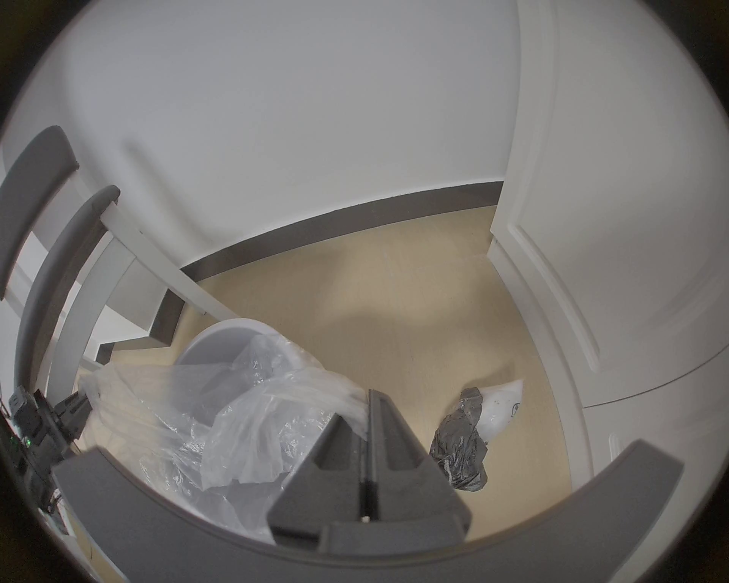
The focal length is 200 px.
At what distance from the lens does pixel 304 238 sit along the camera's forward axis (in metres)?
0.602

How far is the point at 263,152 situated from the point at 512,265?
0.623m

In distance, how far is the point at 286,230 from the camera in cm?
56.8

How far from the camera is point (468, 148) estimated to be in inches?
16.14

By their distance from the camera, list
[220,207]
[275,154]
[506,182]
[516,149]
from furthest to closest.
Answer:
1. [220,207]
2. [275,154]
3. [506,182]
4. [516,149]

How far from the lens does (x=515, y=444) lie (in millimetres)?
237

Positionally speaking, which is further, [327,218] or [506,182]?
[327,218]

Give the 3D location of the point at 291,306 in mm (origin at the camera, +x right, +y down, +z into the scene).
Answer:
(-197, 35, 500)

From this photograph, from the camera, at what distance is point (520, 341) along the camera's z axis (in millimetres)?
335

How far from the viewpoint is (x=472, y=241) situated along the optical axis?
500 mm

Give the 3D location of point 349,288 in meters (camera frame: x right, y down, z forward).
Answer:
(-0.039, -0.011, 0.493)

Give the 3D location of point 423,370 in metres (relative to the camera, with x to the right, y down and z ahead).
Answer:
(0.110, 0.148, 0.351)

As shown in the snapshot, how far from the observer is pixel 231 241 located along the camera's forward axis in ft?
1.855

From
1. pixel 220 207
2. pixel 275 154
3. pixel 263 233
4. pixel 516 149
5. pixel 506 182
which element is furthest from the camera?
pixel 263 233

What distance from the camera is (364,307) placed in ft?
1.487

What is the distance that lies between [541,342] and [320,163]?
0.628m

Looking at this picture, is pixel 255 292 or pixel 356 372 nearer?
pixel 356 372

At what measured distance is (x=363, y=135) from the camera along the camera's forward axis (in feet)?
1.244

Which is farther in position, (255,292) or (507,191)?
(255,292)

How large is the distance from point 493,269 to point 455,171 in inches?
11.53

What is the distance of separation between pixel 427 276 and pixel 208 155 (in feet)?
2.068

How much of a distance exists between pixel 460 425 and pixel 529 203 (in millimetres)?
362

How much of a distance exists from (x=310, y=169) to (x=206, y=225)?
0.382 meters
